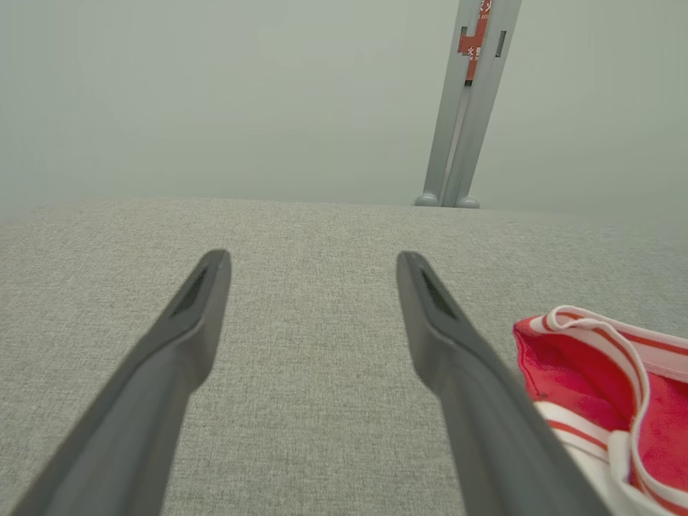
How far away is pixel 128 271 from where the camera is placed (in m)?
0.288

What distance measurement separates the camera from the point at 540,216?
1.350ft

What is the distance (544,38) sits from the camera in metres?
0.588

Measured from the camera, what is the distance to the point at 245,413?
205 millimetres

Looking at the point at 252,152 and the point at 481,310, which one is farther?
the point at 252,152

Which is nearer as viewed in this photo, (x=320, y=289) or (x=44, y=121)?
(x=320, y=289)

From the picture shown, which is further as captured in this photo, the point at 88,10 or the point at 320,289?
the point at 88,10

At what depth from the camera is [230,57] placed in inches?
22.93

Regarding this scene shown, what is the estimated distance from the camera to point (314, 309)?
0.876ft

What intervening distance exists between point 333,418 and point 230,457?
52 millimetres

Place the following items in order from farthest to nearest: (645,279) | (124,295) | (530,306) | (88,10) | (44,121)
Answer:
(44,121), (88,10), (645,279), (530,306), (124,295)

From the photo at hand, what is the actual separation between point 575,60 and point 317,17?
0.372 m

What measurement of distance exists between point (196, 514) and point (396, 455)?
91mm

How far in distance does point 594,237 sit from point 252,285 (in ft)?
0.985

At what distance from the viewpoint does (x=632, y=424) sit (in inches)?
6.78

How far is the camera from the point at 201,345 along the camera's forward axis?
7.9 centimetres

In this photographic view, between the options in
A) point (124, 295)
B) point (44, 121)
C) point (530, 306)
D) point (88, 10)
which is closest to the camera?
point (124, 295)

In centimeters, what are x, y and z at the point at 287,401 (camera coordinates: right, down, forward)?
(-2.9, 7.3, 21.2)

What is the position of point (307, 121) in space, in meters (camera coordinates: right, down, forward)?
(-0.057, -0.216, 0.644)

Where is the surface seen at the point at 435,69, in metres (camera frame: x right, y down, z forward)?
(0.134, -0.278, 0.611)

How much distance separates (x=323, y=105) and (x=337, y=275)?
41.6 cm

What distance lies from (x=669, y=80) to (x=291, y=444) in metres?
0.744

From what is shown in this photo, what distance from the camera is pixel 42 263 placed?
0.958 feet
